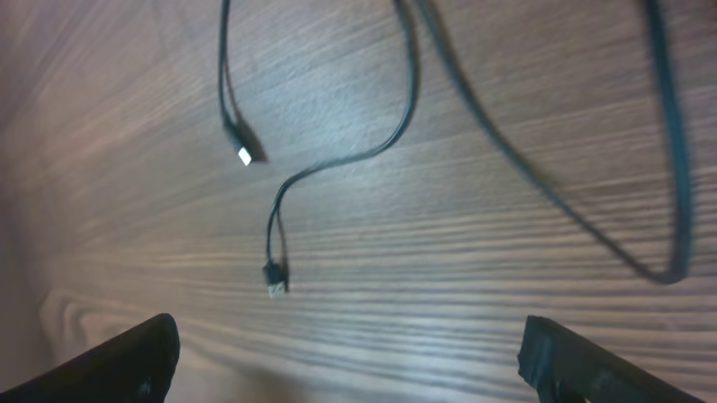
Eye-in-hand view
- Give the horizontal offset in the image from the fingertips to the small plug @ 275,274. Report lengths in cm. A rough figure will do. Count left as positive.
= 7
- tcp to the small plug @ 275,274 along the approach axis, how far
Report lengths in cm. A rough figure will do.
= 18
